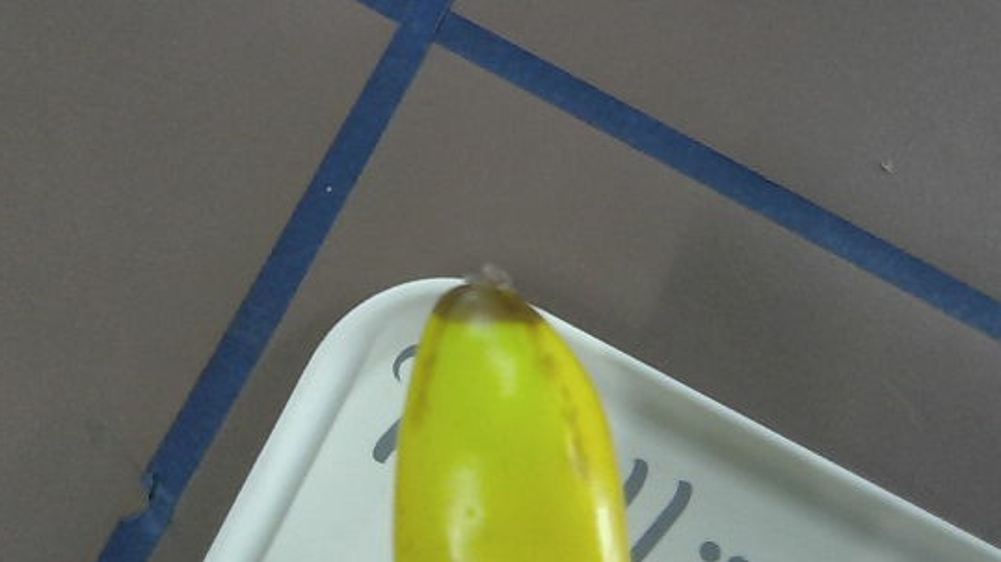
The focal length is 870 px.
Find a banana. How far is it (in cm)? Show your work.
Location: (512, 551)
Endpoints: (399, 459), (614, 459)
Size in the image = 614 - 399 = 215 px
True size ~ 3.5 cm
Depth = focal length * true size / size in the image = 870 * 3.5 / 215 = 14.2 cm
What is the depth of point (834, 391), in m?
0.221
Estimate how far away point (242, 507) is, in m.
0.196
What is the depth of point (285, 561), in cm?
19.8
